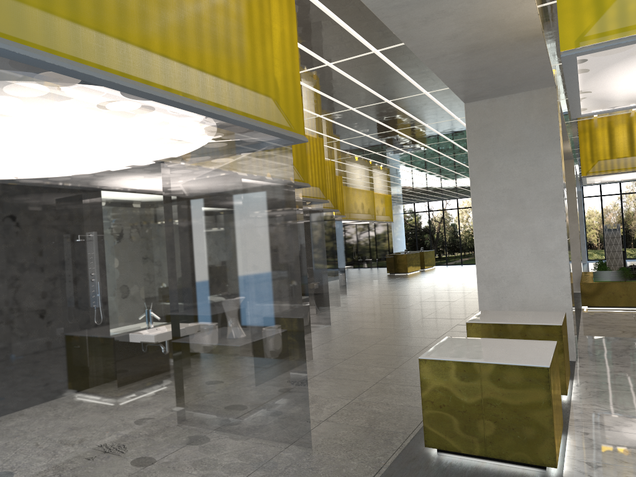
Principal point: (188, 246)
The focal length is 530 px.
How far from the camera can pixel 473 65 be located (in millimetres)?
8797

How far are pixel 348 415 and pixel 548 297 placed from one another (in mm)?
5633

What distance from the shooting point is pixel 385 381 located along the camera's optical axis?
965cm

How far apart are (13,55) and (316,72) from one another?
8.16m

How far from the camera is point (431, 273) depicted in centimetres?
3818

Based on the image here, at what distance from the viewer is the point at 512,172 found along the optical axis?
35.4 ft

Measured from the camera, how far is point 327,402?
858 centimetres

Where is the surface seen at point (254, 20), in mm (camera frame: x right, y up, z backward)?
(729, 2494, -5855)

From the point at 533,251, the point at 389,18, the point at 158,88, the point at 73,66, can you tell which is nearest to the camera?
the point at 73,66

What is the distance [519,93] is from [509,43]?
3.41 m

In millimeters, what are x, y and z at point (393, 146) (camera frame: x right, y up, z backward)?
(7381, 3618, -19120)

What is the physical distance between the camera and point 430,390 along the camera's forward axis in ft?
20.2

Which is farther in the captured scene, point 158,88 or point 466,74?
point 466,74

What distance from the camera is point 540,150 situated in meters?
10.5

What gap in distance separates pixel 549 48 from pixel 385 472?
7.76m

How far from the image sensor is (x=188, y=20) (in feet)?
15.9

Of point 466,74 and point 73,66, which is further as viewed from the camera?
point 466,74

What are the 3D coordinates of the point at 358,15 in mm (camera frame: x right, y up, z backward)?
(2516, 3418, -7830)

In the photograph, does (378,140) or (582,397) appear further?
(378,140)

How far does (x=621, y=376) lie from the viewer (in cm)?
904

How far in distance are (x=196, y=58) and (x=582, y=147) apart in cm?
1673

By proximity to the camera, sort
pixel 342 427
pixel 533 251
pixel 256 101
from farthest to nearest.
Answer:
1. pixel 533 251
2. pixel 342 427
3. pixel 256 101

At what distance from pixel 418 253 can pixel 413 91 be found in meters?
33.0
